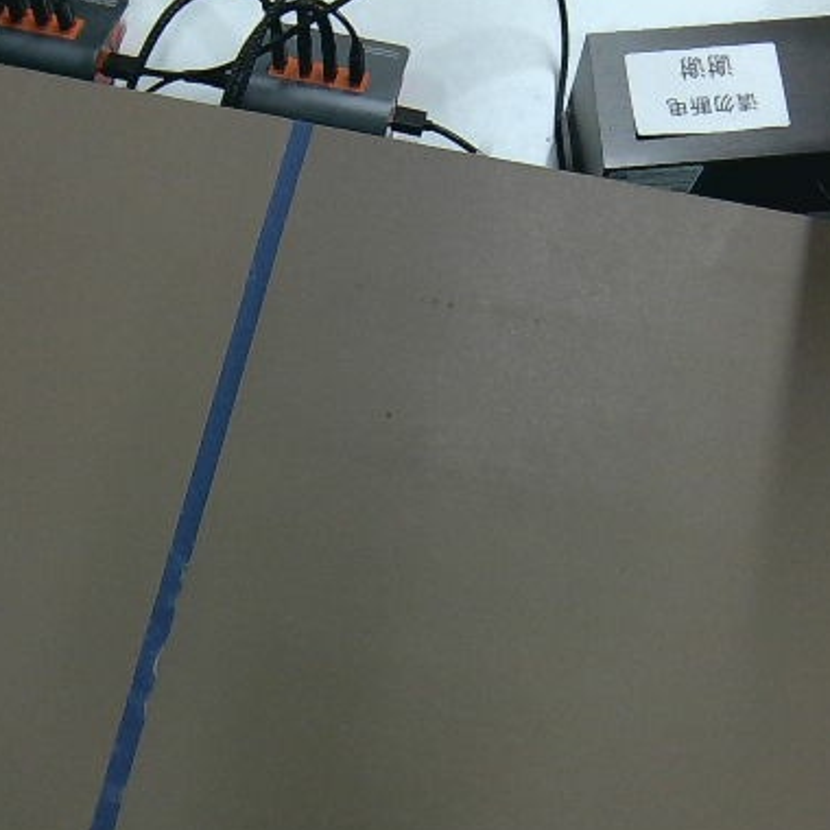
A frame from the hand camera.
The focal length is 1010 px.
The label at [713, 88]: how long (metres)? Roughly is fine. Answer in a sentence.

The estimated length of the label at [713, 88] is 0.08 m.

